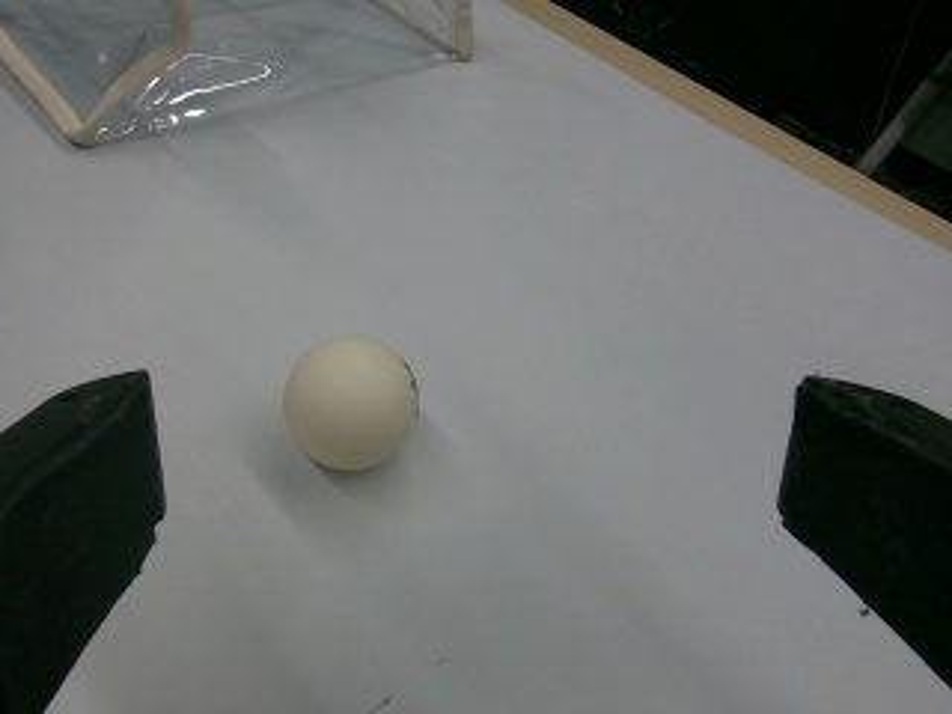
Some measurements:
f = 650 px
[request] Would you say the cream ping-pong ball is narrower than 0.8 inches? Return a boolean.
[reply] false
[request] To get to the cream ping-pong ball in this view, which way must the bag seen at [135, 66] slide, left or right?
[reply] right
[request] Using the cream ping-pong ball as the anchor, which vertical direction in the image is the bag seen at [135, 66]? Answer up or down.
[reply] up
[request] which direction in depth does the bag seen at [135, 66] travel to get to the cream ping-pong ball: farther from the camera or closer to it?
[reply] closer
